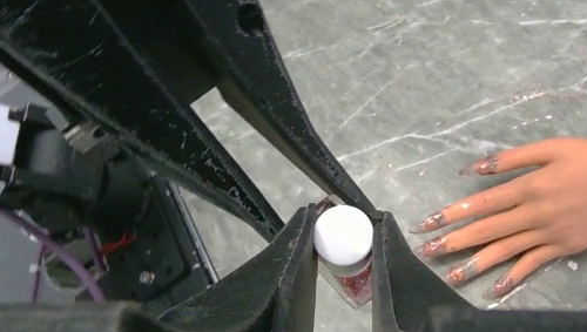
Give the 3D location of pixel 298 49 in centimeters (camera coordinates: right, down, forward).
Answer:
(0.7, -12.3, 54.3)

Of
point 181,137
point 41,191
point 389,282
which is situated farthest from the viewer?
point 41,191

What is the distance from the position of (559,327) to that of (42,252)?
1.958ft

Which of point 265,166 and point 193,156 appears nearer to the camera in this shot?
point 193,156

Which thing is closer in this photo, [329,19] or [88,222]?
[88,222]

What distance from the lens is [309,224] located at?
0.426ft

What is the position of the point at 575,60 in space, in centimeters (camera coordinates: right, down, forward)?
(25.1, -9.4, 42.0)

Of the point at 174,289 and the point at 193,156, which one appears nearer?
the point at 193,156

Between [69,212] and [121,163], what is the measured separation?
0.395 feet

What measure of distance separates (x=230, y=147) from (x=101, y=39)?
406 millimetres

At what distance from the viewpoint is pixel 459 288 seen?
1.282ft

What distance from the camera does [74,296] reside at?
1.725 ft

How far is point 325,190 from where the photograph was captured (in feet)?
0.552

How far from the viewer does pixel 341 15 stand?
21.18 inches

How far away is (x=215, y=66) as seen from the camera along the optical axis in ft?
0.501

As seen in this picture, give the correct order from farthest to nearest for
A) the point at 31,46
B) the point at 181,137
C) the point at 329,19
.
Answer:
the point at 329,19 → the point at 181,137 → the point at 31,46

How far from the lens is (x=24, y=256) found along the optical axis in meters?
0.571

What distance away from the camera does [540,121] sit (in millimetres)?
413

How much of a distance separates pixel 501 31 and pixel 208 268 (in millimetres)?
354

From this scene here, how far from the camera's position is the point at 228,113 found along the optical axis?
546mm

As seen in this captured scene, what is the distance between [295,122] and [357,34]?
15.52 inches

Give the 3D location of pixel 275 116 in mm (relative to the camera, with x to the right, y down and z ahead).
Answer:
(-5, -14, 150)

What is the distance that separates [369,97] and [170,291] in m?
0.257
